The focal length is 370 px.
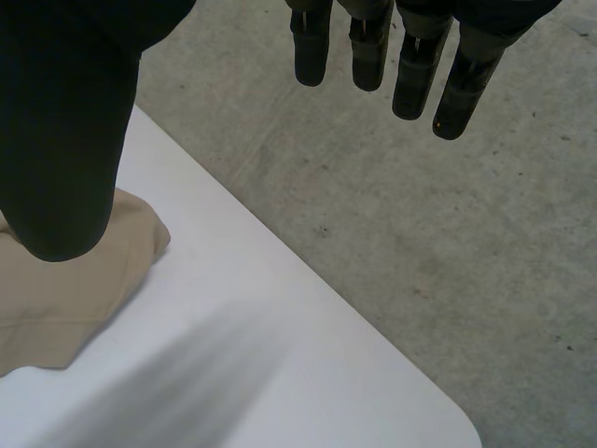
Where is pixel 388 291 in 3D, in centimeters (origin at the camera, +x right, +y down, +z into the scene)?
(17.3, 13.2, 68.4)

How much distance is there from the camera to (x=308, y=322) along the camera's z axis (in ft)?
1.833

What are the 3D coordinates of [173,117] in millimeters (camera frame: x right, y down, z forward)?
(-259, -221, 782)

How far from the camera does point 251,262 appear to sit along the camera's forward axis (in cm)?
59.0

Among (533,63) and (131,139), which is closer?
(533,63)

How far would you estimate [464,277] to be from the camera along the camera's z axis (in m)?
0.635

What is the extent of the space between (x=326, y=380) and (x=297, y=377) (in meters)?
0.056

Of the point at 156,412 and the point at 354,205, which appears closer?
the point at 156,412

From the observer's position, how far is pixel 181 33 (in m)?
0.747

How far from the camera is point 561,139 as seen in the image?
0.559m

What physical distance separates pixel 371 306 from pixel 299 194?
0.833 feet

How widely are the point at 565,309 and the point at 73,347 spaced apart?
688mm

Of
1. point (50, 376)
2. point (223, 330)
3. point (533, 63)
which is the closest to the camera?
point (50, 376)

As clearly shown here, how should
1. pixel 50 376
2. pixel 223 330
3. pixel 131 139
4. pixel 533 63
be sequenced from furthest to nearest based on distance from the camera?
pixel 131 139 → pixel 533 63 → pixel 223 330 → pixel 50 376

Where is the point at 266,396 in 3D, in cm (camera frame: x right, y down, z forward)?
(-3.1, 18.6, 38.8)

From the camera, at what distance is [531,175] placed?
579 mm

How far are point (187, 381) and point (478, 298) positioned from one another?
512mm

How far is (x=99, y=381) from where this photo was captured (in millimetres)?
289

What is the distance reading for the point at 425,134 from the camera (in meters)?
0.622

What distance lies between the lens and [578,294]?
581 mm

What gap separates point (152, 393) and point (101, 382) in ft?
0.138

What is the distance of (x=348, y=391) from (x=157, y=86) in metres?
0.700

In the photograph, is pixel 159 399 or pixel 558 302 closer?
pixel 159 399
